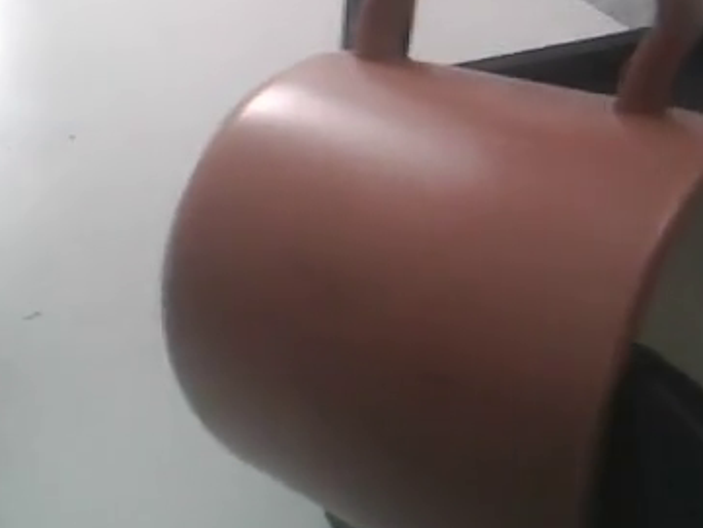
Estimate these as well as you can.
Prompt: camera to the surface at (156, 100) distance pls
[cm] Tell me briefly.
Response: 56.6 cm.

Prompt: How far is the surface at (43, 515) from where the picture was taken (cm)? Tell me briefly.
Response: Somewhere near 36.9 cm.

Prompt: what depth is the surface at (102, 412) at
[cm] Tell me briefly.
Response: The depth is 40.4 cm.

Prompt: Find the depth of the surface at (279, 4). [cm] Tell me briefly.
Response: Maybe 66.5 cm.

